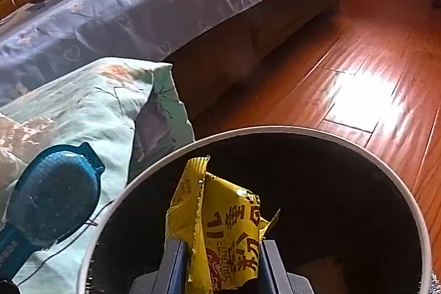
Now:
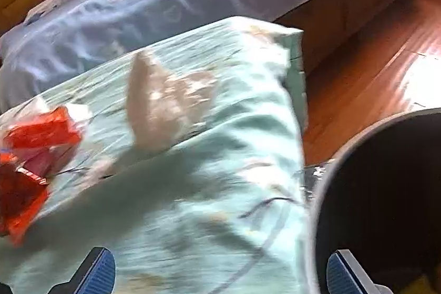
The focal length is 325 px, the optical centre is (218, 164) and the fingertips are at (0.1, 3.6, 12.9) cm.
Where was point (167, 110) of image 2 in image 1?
[5, 155]
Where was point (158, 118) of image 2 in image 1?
[0, 161]
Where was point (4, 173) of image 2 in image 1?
out of view
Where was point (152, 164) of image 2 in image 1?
out of view
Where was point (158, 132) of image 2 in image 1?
[0, 173]
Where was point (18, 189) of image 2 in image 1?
out of view
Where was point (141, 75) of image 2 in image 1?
out of view
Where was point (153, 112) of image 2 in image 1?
out of view
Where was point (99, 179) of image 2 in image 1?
out of view
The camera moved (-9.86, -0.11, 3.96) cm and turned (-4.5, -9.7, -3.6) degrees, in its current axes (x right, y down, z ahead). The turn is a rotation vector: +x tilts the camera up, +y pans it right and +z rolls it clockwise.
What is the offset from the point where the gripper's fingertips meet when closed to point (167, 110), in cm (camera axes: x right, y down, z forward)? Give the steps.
In image 1: (5, 155)
Lens distortion: too large to triangulate
Depth by eye ≈ 20.7 cm
Right of the camera = (x − centre x) × depth / focal length = (167 − 218) × 20.7 / 325 = -3.2 cm
Down from the camera = (y − centre y) × depth / focal length = (110 − 164) × 20.7 / 325 = -3.4 cm
Offset = (right, down, depth) − fingertips = (-3.2, -3.4, 20.7) − (0.1, 3.6, 12.9) = (-3.3, -7.0, 7.8) cm
Between the fingers? no
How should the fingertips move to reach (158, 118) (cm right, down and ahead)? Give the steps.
In image 1: (0, 161)
Lens distortion: too large to triangulate
Depth by eye ≈ 20.6 cm
Right of the camera = (x − centre x) × depth / focal length = (158 − 218) × 20.6 / 325 = -3.8 cm
Down from the camera = (y − centre y) × depth / focal length = (118 − 164) × 20.6 / 325 = -2.9 cm
Offset = (right, down, depth) − fingertips = (-3.8, -2.9, 20.6) − (0.1, 3.6, 12.9) = (-3.9, -6.5, 7.7) cm
Between the fingers? no
